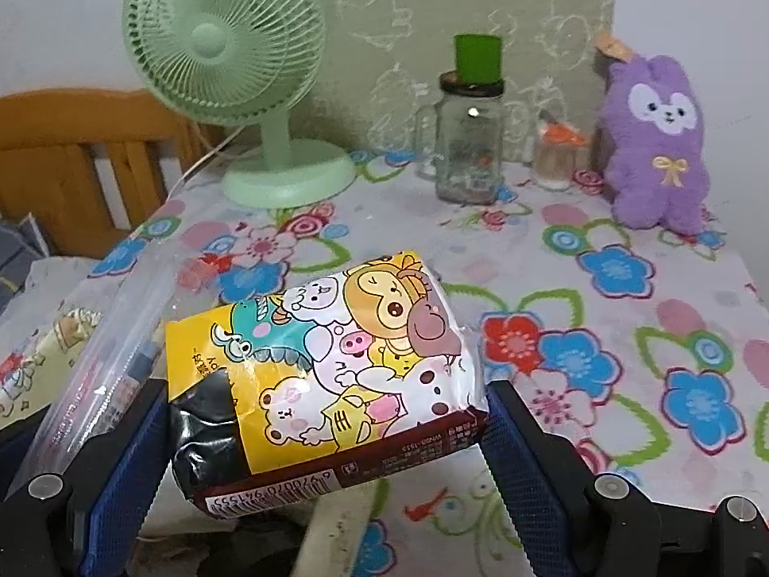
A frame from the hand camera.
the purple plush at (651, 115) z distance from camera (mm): 446
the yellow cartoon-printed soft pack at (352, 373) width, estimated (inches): 1.9
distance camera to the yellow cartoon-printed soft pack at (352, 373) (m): 0.107
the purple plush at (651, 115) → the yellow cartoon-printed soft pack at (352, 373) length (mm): 528
